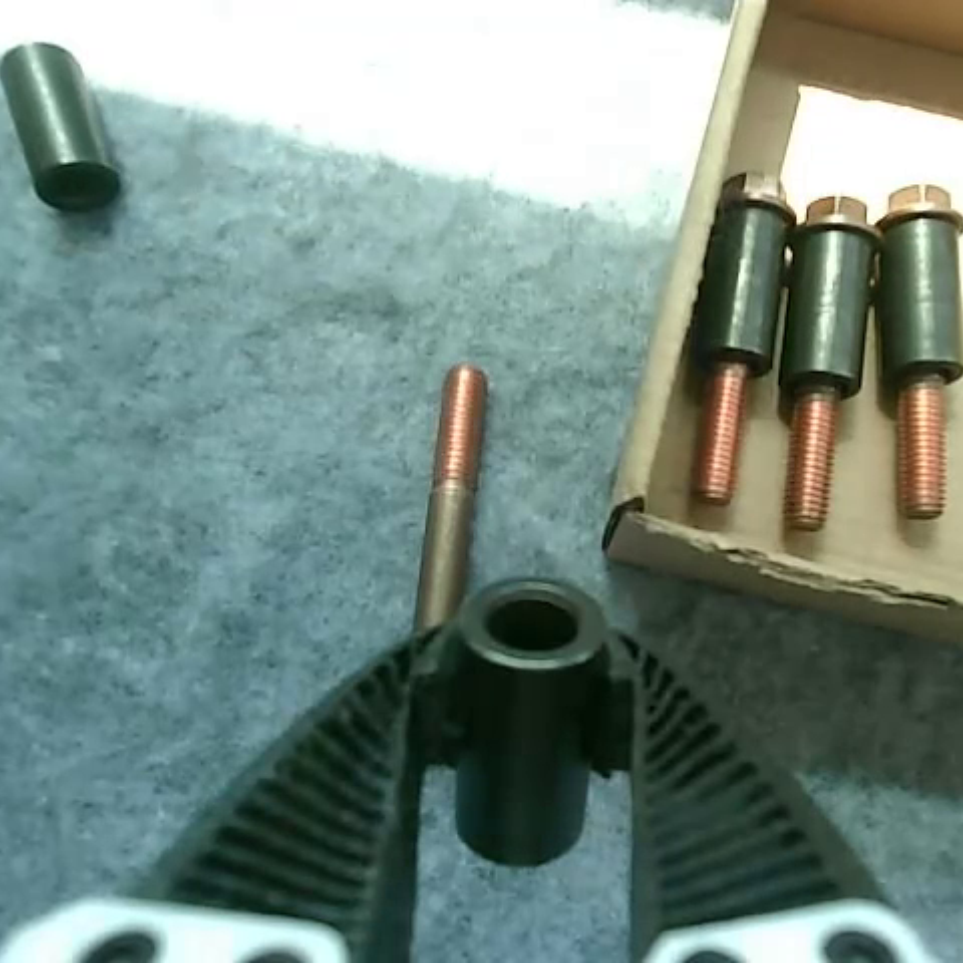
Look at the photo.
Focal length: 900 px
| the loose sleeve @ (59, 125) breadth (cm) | 1.9 |
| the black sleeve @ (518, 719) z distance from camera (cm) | 11.2 |
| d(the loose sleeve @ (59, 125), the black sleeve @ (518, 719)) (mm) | 175 |
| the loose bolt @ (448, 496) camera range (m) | 0.191 |
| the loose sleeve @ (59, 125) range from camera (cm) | 19.9 |
